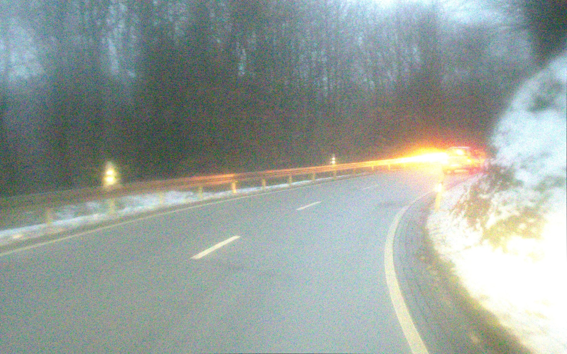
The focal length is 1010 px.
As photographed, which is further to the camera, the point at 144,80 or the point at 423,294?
the point at 144,80

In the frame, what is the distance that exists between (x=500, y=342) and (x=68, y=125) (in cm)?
2645

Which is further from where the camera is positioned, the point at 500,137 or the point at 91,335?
the point at 500,137

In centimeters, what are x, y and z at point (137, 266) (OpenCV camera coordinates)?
(-197, 127, 1384)

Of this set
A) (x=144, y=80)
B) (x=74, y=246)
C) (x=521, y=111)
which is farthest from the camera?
(x=144, y=80)

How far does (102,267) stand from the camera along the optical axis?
1333 centimetres

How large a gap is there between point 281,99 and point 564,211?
47798 mm

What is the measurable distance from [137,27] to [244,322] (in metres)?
33.6

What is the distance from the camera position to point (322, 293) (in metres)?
11.5

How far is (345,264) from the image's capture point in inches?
566

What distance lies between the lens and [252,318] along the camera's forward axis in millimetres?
9590

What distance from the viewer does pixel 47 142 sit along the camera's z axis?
33.0m

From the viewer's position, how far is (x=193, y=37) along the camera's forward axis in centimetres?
4132

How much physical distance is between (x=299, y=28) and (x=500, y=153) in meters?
25.5

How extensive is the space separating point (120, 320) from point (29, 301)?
1386 mm

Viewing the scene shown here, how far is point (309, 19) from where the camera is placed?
42.1m

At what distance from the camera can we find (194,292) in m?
11.5

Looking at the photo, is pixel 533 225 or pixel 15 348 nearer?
pixel 15 348

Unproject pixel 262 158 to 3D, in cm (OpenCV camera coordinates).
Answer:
(-105, -78, 5395)

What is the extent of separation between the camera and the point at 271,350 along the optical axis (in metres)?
8.18

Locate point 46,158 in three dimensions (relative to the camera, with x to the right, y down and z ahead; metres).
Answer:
(-7.76, -0.47, 33.40)

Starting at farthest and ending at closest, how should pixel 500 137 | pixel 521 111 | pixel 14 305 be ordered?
pixel 500 137, pixel 521 111, pixel 14 305

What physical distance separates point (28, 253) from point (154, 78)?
2689 centimetres
